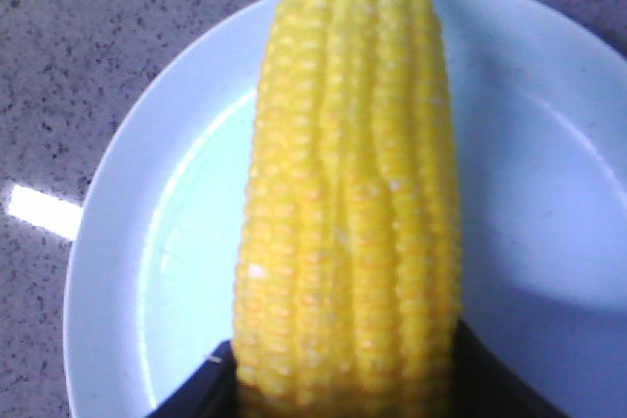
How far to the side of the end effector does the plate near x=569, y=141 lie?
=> Right 5.1cm
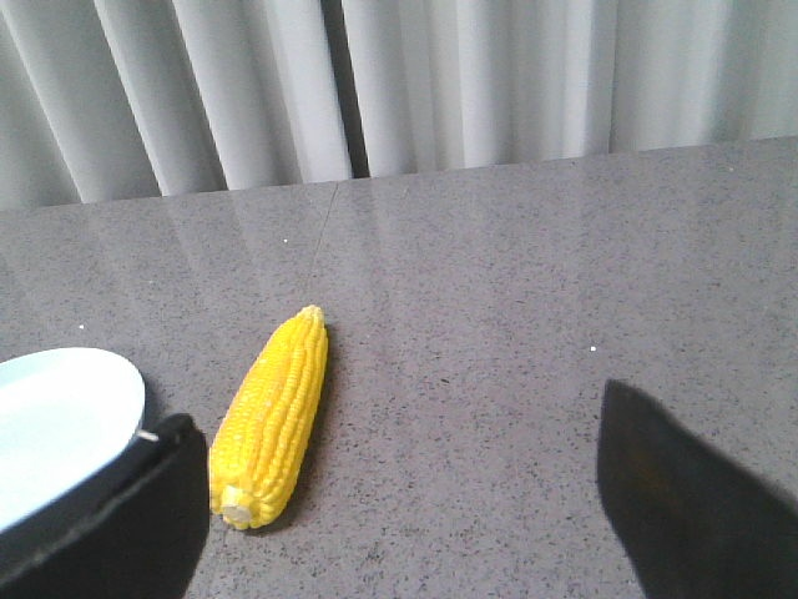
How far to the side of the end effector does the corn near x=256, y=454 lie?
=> Left 7.8cm
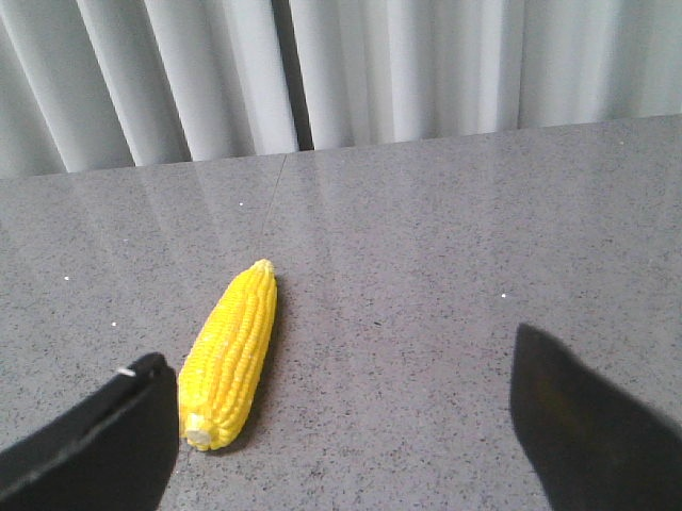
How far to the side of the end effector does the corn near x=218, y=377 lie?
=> Left 7.9cm
